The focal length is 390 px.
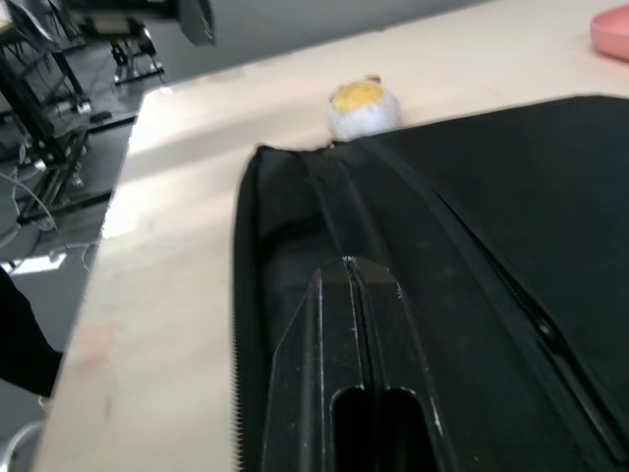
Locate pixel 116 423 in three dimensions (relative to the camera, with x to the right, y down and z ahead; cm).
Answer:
(-9.1, 8.8, 18.0)

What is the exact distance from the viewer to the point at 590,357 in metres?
0.138

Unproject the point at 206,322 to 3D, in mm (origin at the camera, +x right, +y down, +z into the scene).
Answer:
(-59, 49, 217)

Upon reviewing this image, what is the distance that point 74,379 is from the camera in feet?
0.667

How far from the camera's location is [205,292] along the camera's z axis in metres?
0.235

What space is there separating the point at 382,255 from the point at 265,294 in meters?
0.060

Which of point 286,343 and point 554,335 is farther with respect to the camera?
point 554,335

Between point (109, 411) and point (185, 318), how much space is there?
58 mm

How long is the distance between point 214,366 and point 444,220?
13.8cm

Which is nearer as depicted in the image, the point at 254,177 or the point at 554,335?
the point at 554,335

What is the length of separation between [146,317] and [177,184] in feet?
0.480

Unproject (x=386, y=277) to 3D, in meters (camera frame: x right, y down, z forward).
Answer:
(0.015, 0.009, 0.080)

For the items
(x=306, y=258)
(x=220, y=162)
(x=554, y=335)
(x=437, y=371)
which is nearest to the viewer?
(x=437, y=371)

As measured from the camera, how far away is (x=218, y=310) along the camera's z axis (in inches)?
8.72

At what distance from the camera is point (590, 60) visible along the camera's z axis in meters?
0.402

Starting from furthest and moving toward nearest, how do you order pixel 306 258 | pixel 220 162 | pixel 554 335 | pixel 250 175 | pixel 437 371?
1. pixel 220 162
2. pixel 250 175
3. pixel 306 258
4. pixel 554 335
5. pixel 437 371

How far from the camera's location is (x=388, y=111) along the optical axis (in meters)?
0.322

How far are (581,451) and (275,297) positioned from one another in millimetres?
128

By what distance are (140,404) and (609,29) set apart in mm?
538

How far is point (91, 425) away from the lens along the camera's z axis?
0.595 feet

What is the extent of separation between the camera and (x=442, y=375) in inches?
2.40

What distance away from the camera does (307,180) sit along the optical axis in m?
0.248

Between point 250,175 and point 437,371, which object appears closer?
point 437,371
